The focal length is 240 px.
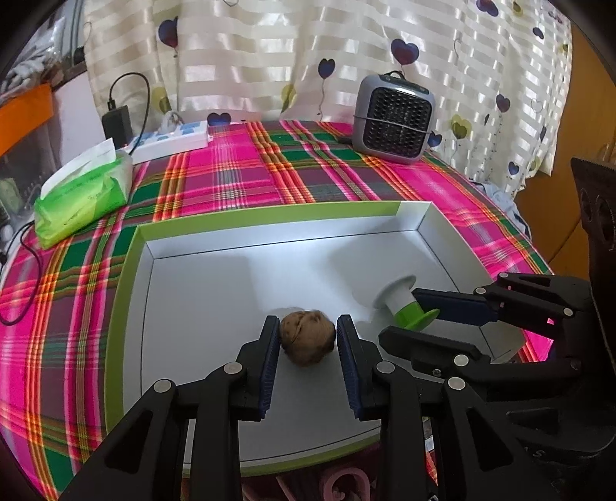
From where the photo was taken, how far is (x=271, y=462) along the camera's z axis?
0.276 feet

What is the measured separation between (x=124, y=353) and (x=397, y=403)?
127 mm

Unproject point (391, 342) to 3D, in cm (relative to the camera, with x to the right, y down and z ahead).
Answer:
(4.4, 4.3, 11.5)

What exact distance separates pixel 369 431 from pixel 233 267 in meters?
0.14

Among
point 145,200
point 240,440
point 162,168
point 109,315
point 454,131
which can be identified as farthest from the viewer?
point 454,131

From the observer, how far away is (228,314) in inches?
5.43

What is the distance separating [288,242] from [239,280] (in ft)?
0.16

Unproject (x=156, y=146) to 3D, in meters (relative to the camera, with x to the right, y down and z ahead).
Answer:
(-0.223, -0.169, 0.265)

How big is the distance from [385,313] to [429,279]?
0.183 ft

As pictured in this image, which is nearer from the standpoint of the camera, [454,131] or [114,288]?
[114,288]

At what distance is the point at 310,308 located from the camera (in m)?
0.15

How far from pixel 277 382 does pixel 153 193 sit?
0.758 ft

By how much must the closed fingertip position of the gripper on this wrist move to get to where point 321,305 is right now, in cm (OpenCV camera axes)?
(0.9, -0.7, 2.0)

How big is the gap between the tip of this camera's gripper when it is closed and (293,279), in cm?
3.9

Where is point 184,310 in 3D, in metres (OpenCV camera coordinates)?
(-0.078, 0.031, 0.134)

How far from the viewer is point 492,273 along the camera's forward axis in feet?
0.63

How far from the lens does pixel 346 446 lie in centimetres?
7.0

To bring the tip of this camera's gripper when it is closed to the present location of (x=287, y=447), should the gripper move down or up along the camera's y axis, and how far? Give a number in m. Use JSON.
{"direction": "down", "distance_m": 0.058}

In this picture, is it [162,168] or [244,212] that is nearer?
[244,212]

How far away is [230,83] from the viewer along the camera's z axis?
312 millimetres

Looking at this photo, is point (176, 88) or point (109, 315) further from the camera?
point (176, 88)

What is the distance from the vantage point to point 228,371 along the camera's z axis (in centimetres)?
7.5

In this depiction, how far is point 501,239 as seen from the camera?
240mm

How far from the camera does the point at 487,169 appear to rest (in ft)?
2.11

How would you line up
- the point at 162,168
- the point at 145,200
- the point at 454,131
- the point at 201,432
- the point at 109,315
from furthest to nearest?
the point at 454,131 > the point at 162,168 > the point at 145,200 > the point at 109,315 > the point at 201,432

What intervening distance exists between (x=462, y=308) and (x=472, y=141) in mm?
676

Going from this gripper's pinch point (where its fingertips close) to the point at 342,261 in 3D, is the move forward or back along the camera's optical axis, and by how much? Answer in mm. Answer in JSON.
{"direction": "forward", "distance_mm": 46}
